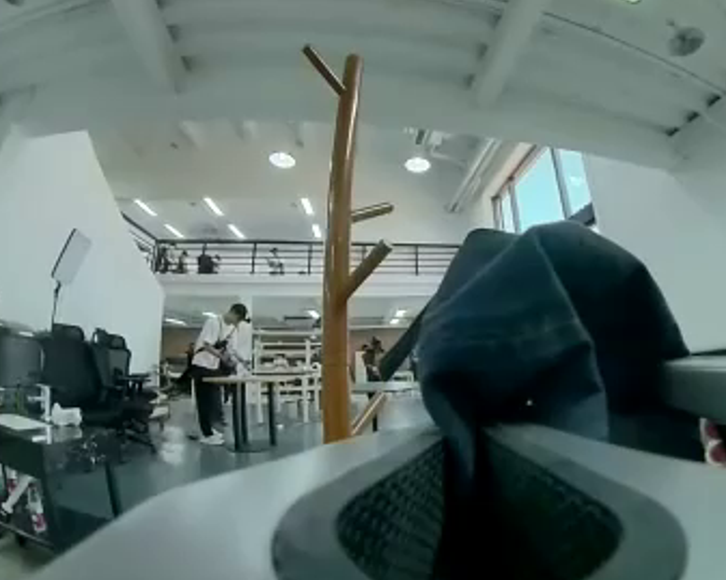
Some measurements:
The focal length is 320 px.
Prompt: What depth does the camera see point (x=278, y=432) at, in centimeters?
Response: I'd say 476.1 cm.

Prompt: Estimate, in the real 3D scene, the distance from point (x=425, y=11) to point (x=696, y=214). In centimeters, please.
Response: Roughly 272.1 cm in a straight line.

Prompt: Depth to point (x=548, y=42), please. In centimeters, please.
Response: Around 133.9 cm.

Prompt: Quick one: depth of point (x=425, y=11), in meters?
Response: Depth: 1.348 m.

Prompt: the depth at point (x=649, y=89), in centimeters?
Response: It's about 143.5 cm away.

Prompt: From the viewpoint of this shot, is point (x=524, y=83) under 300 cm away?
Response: Yes.

